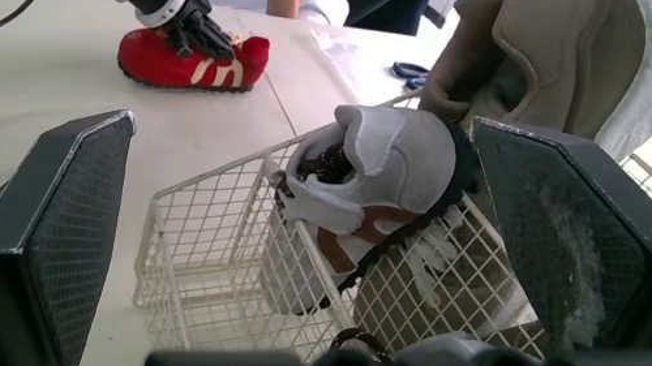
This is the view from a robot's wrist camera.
Q1. If a pointer landed on the red shoe @ [148, 60] when it was meant for the white shoe @ [370, 177], which direction would correct it, right or left?
A1. Right.

Q2. In 'the red shoe @ [148, 60] is ___ the camera than the white shoe @ [370, 177]', which phrase, farther from or closer to, would make the sentence right?
A2. Farther from.

Q3. Poking the white shoe @ [370, 177] so it drifts toward the red shoe @ [148, 60]: left or right side, as the camera sees it?
A3. Right.

